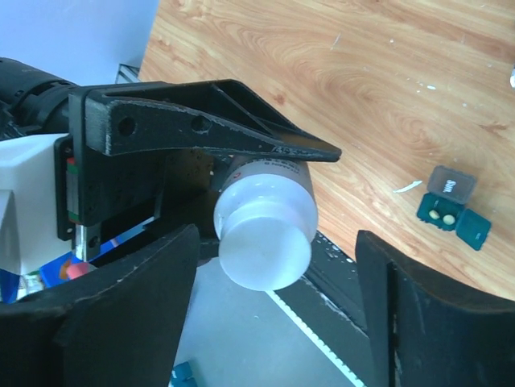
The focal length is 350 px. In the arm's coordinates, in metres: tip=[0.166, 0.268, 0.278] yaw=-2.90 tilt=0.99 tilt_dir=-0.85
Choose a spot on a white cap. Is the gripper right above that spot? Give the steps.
White cap: at (264, 250)
Going straight down, the gripper lands at: (275, 233)
Gap right in the image ≈ 0.001 m
Gap up in the image ≈ -0.005 m
Image right, in the arm's axes = (cos(yaw), sin(yaw)) = (cos(-2.90), sin(-2.90)) = (-0.971, -0.239)
Image up, in the arm's axes = (-sin(yaw), cos(yaw)) = (0.239, -0.971)
Move = gap right × image right + gap up × image up = 0.001 × (-0.971, -0.239) + (-0.005) × (0.239, -0.971) = (-0.002, 0.005) m
Target = tip + move = (0.166, 0.268) + (-0.002, 0.005) = (0.164, 0.273) m
Distance to move = √((-0.002)² + 0.005²) = 0.005 m
Lined up (within 0.02 m)? 0.005 < 0.02, so yes
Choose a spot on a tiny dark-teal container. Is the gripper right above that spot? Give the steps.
Tiny dark-teal container: at (451, 212)
Going straight down, the gripper lands at: (275, 233)
Gap right in the image ≈ 0.021 m
Gap up in the image ≈ -0.011 m (measured in the arm's xy plane; from this camera angle, the point appears above the landing spot)
Image right, in the arm's axes = (cos(yaw), sin(yaw)) = (cos(-2.90), sin(-2.90)) = (-0.971, -0.239)
Image up, in the arm's axes = (-sin(yaw), cos(yaw)) = (0.239, -0.971)
Move = gap right × image right + gap up × image up = 0.021 × (-0.971, -0.239) + (-0.011) × (0.239, -0.971) = (-0.023, 0.006) m
Target = tip + move = (0.166, 0.268) + (-0.023, 0.006) = (0.143, 0.274) m
Distance to move = √((-0.023)² + 0.006²) = 0.024 m
Lined up (within 0.02 m)? 0.024 ≥ 0.02, so no
